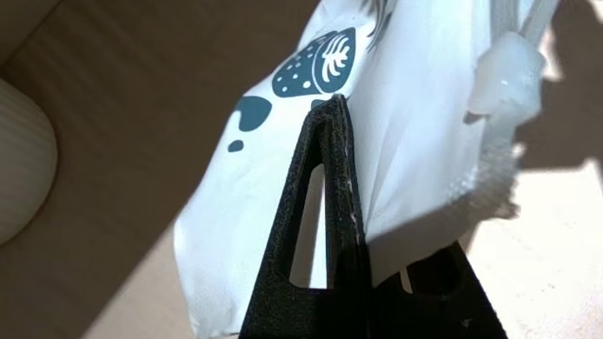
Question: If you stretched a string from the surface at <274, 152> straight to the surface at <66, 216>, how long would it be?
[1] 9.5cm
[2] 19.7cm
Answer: 2

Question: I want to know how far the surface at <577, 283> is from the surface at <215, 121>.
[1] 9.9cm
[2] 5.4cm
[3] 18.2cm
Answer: 3

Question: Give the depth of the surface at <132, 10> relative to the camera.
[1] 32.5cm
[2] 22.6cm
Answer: 1

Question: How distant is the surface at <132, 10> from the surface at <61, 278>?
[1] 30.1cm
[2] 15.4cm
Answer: 2

